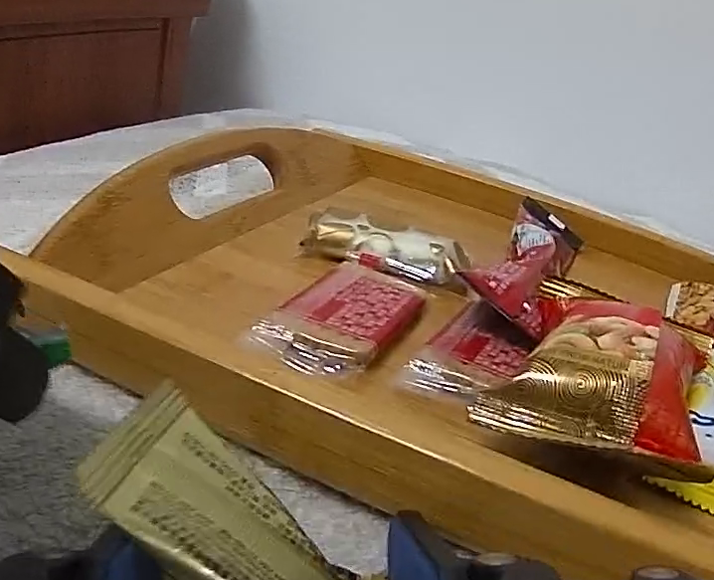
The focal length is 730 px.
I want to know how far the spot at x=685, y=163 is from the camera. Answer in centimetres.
61.9 centimetres
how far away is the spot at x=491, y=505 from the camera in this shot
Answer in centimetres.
16.2 centimetres
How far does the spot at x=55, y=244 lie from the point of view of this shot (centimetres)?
23.1 centimetres
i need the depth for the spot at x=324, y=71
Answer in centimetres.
74.0 centimetres
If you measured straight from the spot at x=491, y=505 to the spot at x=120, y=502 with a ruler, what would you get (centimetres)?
9.1 centimetres
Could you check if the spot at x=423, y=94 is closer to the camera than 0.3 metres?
no
